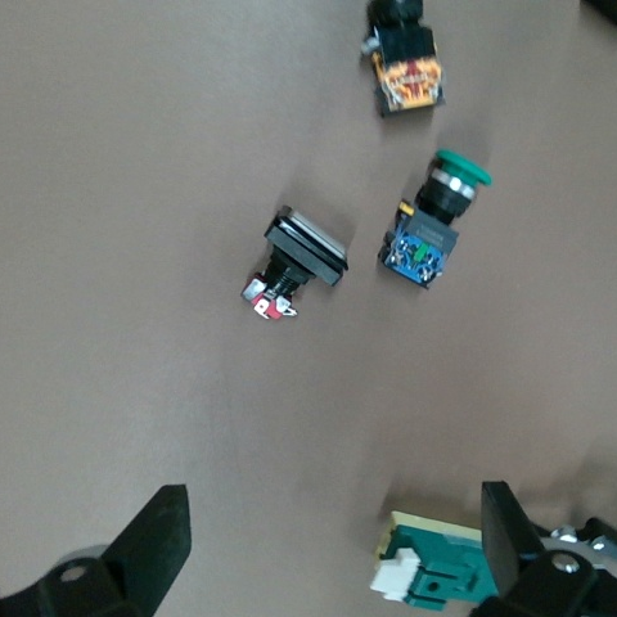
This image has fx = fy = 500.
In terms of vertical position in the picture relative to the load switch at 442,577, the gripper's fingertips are further up.
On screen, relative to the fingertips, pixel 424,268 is higher.
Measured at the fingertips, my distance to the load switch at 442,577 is 237 mm.
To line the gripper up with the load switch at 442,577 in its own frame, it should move 65 mm to the right and 151 mm down.
